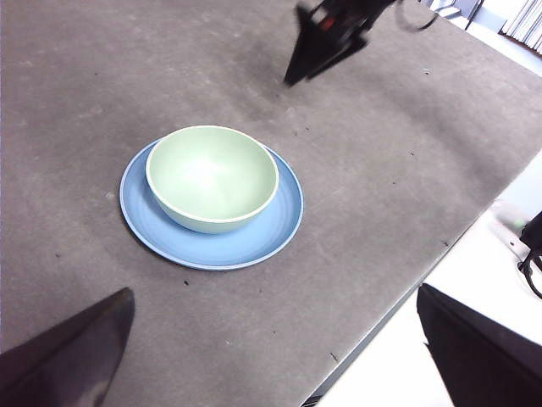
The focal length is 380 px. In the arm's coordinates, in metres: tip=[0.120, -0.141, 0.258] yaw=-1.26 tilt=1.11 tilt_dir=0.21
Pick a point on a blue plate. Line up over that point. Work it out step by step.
Blue plate: at (241, 248)
Spot straight below the gripper: below the picture
Gap right in the picture: about 0.002 m
Gap up in the picture: about 0.182 m
Picture right, in the arm's axes = (cos(yaw), sin(yaw)) = (cos(-1.26), sin(-1.26)) = (0.306, -0.952)
Picture up, in the arm's axes = (-sin(yaw), cos(yaw)) = (0.952, 0.306)
Move = gap right * picture right + gap up * picture up = 0.002 * (0.306, -0.952) + 0.182 * (0.952, 0.306) = (0.174, 0.054) m
Goal = tip + move = (0.120, -0.141) + (0.174, 0.054) = (0.294, -0.087) m
Length of the move = sqrt(0.174^2 + 0.054^2) = 0.182 m
Lined up to begin with (within 0.02 m)? 0.182 >= 0.02, so no
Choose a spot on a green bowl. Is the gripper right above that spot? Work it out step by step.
Green bowl: at (213, 177)
Spot straight below the gripper: below the picture
Gap right in the picture: about -0.038 m
Gap up in the picture: about 0.279 m
Picture right, in the arm's axes = (cos(yaw), sin(yaw)) = (cos(-1.26), sin(-1.26)) = (0.306, -0.952)
Picture up, in the arm's axes = (-sin(yaw), cos(yaw)) = (0.952, 0.306)
Move = gap right * picture right + gap up * picture up = -0.038 * (0.306, -0.952) + 0.279 * (0.952, 0.306) = (0.254, 0.122) m
Goal = tip + move = (0.120, -0.141) + (0.254, 0.122) = (0.374, -0.019) m
Length of the move = sqrt(0.254^2 + 0.122^2) = 0.282 m
Lined up (within 0.02 m)? 0.282 >= 0.02, so no
